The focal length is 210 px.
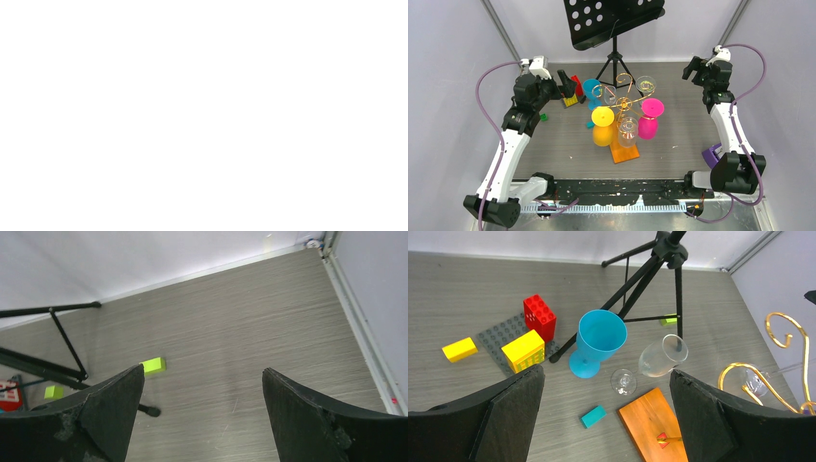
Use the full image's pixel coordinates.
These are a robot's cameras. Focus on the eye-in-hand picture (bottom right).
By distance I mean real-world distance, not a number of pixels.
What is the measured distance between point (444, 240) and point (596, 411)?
0.524m

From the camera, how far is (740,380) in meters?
0.638

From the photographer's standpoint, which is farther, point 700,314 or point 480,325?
point 700,314

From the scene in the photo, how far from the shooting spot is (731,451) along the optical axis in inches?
2.93

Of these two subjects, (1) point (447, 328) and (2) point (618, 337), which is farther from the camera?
(1) point (447, 328)

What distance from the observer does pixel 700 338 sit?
65.1 centimetres

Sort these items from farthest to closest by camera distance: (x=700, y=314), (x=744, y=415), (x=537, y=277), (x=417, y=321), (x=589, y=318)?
(x=700, y=314) > (x=537, y=277) > (x=417, y=321) > (x=589, y=318) > (x=744, y=415)

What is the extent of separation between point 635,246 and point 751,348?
52.3 cm

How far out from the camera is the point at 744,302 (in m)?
0.812

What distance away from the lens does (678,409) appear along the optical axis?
0.129 m

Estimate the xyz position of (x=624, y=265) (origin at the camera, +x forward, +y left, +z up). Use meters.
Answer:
(0.674, -0.040, 0.267)

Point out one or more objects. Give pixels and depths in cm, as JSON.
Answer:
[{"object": "table", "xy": [465, 288], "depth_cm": 47.5}]

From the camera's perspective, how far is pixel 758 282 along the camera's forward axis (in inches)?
31.55

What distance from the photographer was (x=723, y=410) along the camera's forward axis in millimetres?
80

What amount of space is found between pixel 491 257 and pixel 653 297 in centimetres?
46.7

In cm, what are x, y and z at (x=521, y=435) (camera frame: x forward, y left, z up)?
(11.1, 4.8, -4.7)

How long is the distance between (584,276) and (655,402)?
0.400m

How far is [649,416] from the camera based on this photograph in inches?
18.66
